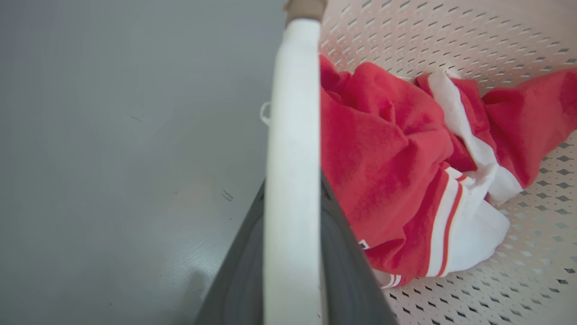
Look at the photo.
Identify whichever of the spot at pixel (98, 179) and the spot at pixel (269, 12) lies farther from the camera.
spot at pixel (269, 12)
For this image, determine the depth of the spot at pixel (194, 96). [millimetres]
174
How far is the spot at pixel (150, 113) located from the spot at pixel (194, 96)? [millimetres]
35
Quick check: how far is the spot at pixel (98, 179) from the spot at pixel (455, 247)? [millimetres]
269
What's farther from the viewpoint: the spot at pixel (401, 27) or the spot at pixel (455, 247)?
spot at pixel (455, 247)
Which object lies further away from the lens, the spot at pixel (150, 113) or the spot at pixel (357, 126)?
spot at pixel (150, 113)
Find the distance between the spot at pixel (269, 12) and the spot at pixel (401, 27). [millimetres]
116
